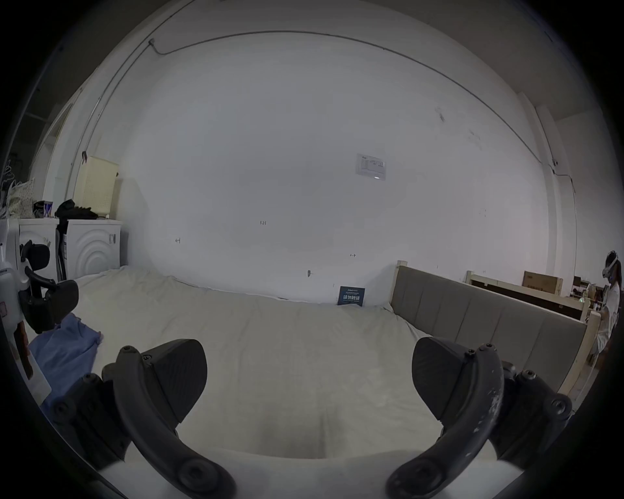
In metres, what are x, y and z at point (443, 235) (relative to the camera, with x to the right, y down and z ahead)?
(1.064, -0.116, 1.257)

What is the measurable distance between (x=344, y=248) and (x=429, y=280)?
0.578 meters

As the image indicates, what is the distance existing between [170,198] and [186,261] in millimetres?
498

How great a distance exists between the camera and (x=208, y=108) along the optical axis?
1.057 metres

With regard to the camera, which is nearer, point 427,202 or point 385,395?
point 385,395

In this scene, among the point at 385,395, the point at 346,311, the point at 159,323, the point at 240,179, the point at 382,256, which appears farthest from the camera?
the point at 382,256

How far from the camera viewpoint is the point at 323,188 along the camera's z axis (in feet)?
3.850

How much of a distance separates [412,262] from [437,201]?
1.804ft

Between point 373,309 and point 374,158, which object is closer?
point 373,309

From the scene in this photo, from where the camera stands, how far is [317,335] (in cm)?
71.3

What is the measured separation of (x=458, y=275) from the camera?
1.289 meters

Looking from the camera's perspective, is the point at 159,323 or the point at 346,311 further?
the point at 346,311

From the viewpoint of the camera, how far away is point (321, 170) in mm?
1164

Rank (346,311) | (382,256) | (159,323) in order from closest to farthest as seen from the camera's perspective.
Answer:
(159,323), (346,311), (382,256)

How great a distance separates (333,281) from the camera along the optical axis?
121.4 cm

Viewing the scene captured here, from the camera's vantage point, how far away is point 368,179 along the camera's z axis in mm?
1189

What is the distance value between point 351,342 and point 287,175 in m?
1.038

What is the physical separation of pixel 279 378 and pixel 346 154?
1.305 metres

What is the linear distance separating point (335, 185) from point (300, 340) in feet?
3.136

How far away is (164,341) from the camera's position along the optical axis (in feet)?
1.388

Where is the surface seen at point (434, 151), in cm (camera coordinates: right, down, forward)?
(105.0, -84.1, 120.9)

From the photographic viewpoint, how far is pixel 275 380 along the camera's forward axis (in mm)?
418

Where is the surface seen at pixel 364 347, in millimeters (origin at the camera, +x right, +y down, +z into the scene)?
(201, 376, 631)
